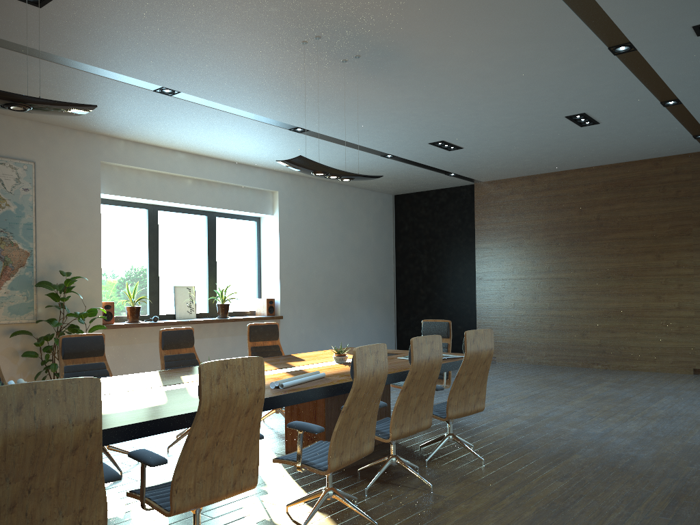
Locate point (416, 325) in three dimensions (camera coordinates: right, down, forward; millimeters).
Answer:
(1505, 780, 13676)

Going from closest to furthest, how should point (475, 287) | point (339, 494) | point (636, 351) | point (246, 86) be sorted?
point (339, 494) < point (246, 86) < point (636, 351) < point (475, 287)

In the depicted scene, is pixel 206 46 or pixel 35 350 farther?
pixel 35 350

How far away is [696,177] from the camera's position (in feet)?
33.1

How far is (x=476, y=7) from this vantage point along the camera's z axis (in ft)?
15.9

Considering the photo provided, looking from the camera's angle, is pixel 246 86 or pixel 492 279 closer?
pixel 246 86

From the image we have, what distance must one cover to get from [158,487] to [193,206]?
7.39 meters

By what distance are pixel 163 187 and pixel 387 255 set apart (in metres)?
5.85

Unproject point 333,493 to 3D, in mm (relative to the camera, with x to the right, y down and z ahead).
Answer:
(-104, 1264, 3777)

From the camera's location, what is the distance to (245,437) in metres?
3.13

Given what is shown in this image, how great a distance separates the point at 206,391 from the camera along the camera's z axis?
2.84 metres

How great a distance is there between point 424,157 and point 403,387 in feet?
22.0

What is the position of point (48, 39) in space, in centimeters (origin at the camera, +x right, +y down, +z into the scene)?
(-266, -221, 533)

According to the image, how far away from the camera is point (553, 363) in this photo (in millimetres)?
11590

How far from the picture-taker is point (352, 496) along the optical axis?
404 centimetres

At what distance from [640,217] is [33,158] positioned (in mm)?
9616

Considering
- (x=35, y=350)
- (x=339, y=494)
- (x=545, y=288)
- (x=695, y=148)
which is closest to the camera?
(x=339, y=494)

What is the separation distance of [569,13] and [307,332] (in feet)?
25.8

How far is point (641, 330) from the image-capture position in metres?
10.6

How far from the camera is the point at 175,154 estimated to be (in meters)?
9.44

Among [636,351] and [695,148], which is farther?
[636,351]

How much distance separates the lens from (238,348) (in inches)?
415

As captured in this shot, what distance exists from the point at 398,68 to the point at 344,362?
9.90ft
